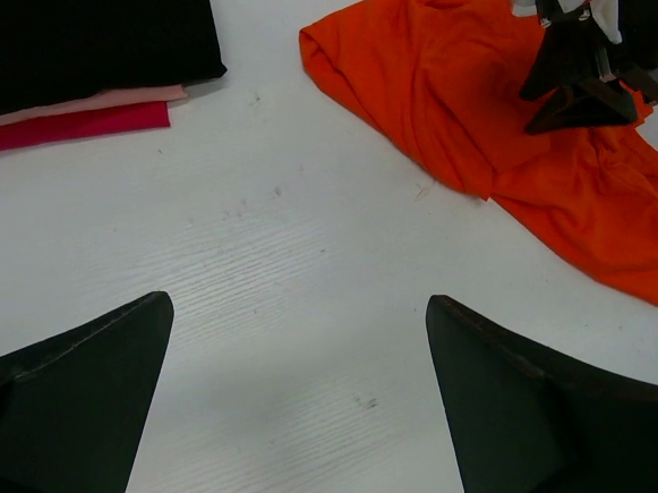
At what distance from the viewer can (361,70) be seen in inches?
15.38

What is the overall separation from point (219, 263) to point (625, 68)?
12.14 inches

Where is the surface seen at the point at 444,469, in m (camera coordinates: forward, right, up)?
(0.357, 0.094, -0.181)

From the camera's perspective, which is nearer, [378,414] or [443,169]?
[378,414]

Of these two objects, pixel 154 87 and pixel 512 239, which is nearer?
pixel 154 87

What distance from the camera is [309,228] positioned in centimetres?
37.3

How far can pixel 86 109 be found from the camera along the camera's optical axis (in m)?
0.330

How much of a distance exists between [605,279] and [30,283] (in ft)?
1.601

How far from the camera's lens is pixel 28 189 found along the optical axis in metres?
0.335

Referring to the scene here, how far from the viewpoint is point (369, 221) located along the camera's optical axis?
1.259ft

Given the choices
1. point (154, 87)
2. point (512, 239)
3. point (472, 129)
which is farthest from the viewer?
point (512, 239)

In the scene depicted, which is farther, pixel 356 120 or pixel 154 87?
pixel 356 120

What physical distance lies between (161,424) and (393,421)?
18.1cm

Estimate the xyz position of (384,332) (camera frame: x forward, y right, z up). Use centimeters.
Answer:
(36.9, 4.6, -7.2)

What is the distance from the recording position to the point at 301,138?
15.18 inches

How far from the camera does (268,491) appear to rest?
329 mm

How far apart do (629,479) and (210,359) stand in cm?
31.3

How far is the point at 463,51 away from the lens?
385 millimetres

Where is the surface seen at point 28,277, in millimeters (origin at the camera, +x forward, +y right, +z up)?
(324, -227, -23)

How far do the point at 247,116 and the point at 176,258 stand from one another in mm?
136

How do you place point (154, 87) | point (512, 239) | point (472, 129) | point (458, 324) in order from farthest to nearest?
1. point (512, 239)
2. point (472, 129)
3. point (154, 87)
4. point (458, 324)

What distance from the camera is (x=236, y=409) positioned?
33.5 cm

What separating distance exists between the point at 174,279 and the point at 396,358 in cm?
19.1
